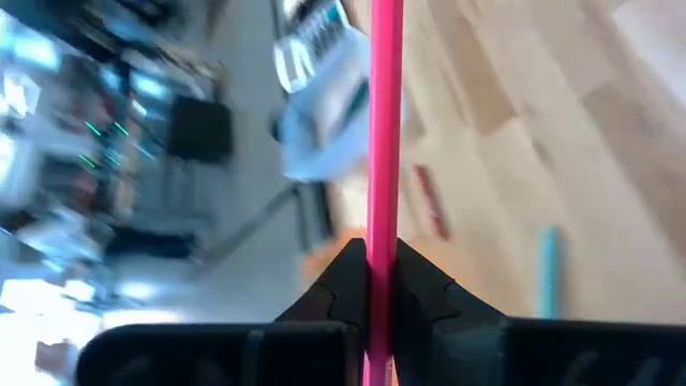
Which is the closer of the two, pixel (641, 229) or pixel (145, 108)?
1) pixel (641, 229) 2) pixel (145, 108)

1

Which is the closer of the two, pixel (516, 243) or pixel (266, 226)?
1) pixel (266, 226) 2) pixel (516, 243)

2

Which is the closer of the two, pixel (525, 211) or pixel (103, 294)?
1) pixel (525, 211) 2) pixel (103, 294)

1

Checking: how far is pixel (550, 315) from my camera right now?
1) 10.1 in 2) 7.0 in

1

